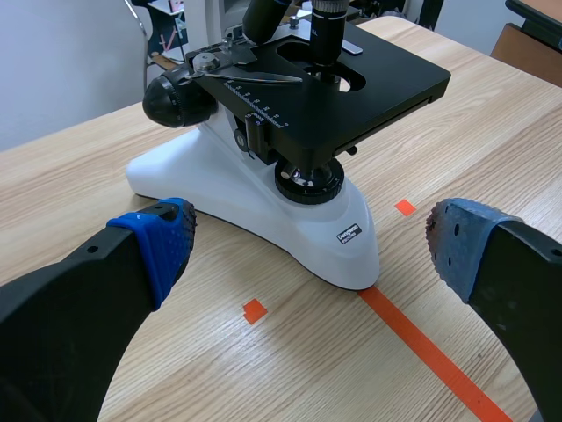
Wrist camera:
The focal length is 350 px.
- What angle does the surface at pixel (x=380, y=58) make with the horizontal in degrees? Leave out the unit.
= 3
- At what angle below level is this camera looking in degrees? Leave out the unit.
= 51
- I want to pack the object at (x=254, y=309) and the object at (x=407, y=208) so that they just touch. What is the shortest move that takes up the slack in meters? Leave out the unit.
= 0.20
